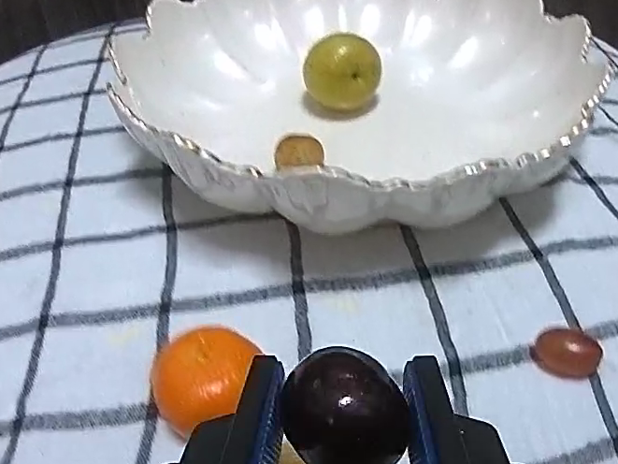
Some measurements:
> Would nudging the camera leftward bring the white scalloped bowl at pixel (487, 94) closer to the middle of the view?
no
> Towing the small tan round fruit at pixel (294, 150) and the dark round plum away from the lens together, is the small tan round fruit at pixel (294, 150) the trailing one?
no
